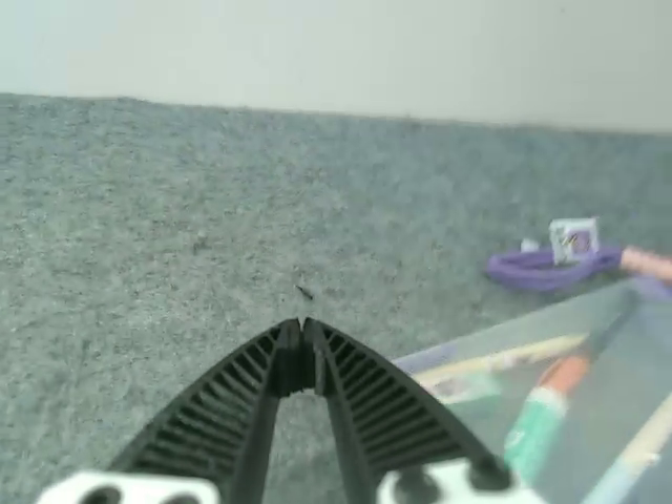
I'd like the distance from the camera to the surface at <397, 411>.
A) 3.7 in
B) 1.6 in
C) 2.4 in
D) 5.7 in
A) 3.7 in
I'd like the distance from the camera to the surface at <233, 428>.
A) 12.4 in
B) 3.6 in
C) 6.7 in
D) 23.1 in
B) 3.6 in
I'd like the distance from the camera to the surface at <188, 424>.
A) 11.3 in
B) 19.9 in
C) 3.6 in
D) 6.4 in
C) 3.6 in
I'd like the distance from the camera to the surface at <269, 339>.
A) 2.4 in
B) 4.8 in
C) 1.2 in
B) 4.8 in
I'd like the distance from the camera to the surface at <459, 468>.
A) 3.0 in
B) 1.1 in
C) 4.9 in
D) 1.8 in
A) 3.0 in
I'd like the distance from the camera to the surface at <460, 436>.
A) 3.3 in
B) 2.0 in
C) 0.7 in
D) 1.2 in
A) 3.3 in
